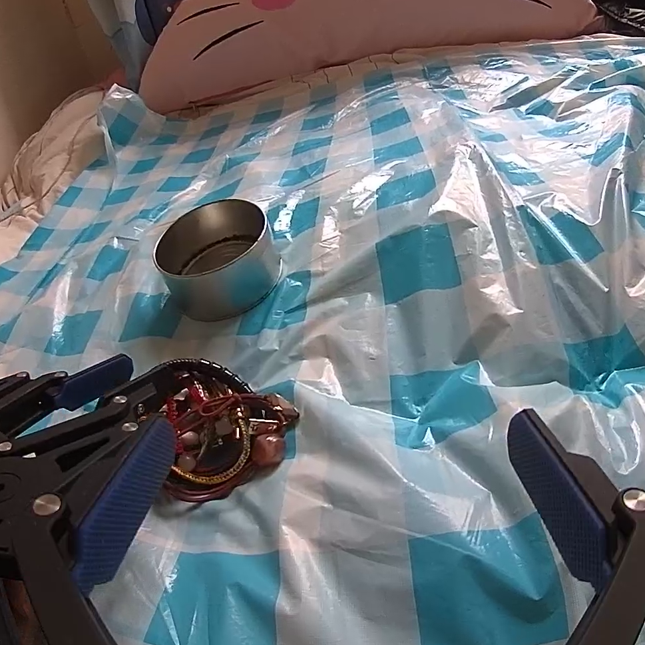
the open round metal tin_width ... 8.9 centimeters
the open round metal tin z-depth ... 29.4 centimeters
